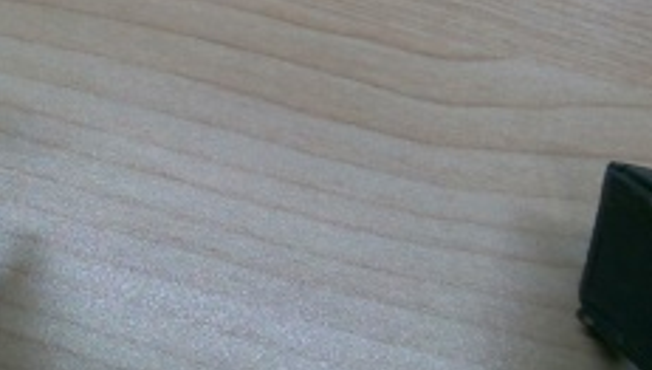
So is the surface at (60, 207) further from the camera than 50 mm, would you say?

yes

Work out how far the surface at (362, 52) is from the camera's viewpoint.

115 mm

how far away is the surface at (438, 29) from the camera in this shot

119 mm

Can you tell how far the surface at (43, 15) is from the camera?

110 mm

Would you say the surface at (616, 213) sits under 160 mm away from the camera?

yes

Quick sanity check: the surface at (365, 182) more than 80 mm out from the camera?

yes

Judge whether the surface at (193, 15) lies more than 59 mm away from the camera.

yes

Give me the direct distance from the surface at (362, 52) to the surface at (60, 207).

61 mm

